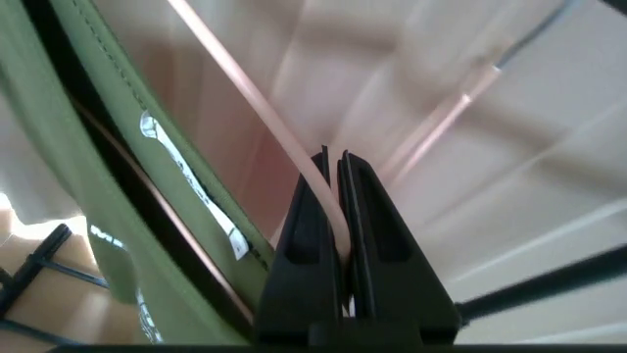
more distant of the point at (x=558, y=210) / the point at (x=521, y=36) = The point at (x=558, y=210)
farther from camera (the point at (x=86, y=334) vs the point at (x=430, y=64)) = The point at (x=86, y=334)
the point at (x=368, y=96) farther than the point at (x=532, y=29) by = 98 millimetres
